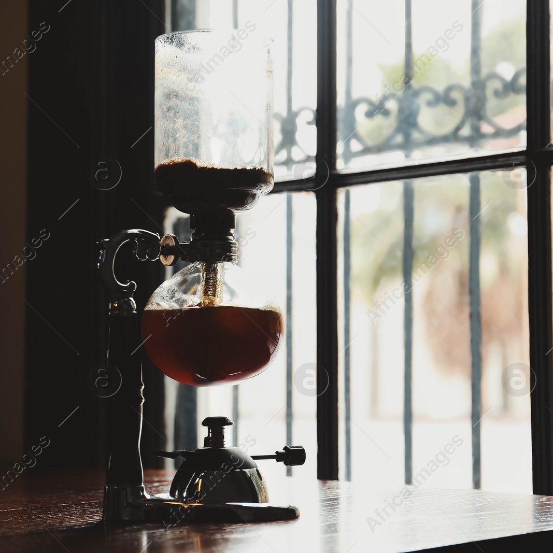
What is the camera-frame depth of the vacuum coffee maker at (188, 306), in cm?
136.9
